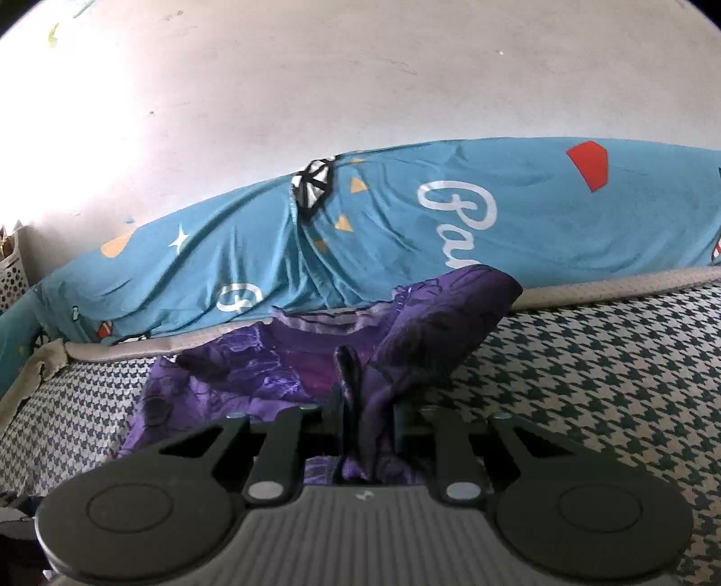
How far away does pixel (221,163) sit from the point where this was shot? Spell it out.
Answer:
Forty-three centimetres
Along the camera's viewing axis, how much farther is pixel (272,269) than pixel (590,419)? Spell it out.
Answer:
Eighteen centimetres
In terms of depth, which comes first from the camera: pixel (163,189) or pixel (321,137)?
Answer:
Pixel (321,137)
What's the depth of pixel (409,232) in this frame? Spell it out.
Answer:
Thirty-five centimetres
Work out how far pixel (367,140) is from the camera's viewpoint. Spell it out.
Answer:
Thirty-nine centimetres
